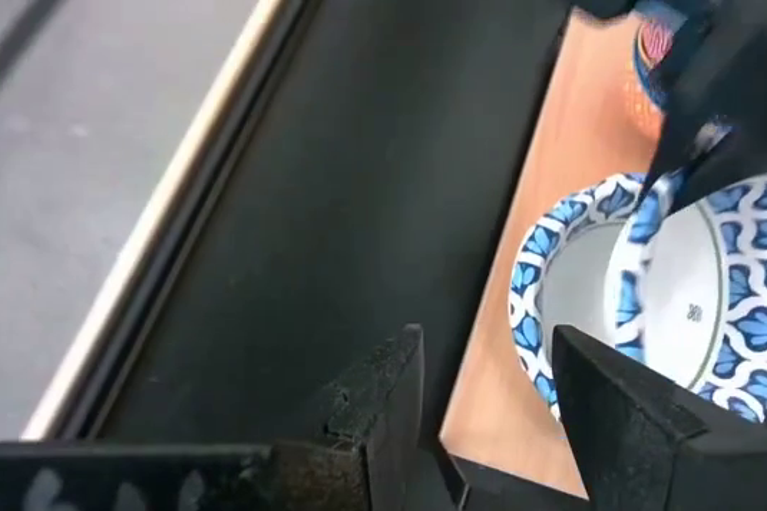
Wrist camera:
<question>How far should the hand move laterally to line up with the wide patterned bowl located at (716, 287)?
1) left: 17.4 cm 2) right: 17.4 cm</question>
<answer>2</answer>
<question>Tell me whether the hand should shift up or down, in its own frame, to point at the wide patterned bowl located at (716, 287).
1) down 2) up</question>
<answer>1</answer>
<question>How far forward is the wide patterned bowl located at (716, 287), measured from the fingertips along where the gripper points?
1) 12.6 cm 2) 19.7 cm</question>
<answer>2</answer>
